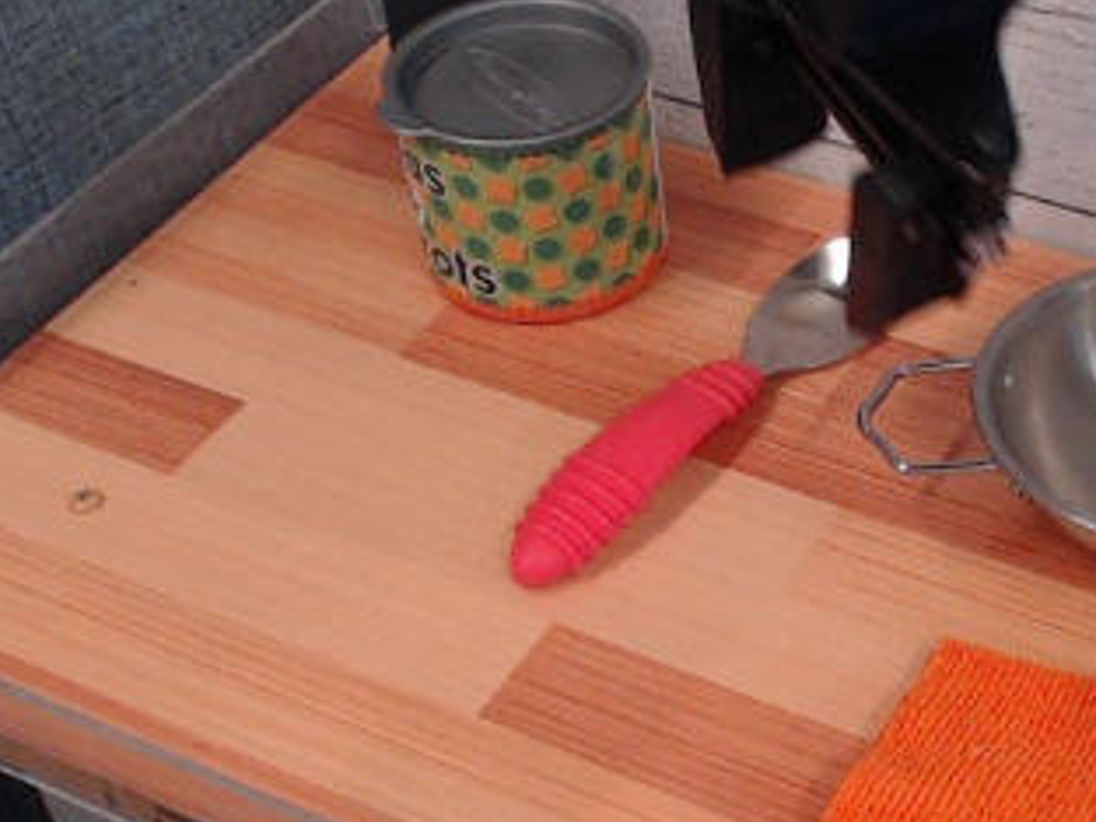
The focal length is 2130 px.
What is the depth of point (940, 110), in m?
0.383
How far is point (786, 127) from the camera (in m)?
0.461
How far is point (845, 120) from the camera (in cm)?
41.4
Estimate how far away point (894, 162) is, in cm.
39.5
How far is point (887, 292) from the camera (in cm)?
41.3
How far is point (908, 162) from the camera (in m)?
0.394
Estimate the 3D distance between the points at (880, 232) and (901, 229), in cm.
0.6
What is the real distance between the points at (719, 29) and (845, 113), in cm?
3.4
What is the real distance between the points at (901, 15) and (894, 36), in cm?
0.5
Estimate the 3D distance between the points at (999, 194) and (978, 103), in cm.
2.4
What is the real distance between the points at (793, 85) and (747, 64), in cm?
1.6
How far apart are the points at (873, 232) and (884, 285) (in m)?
0.013
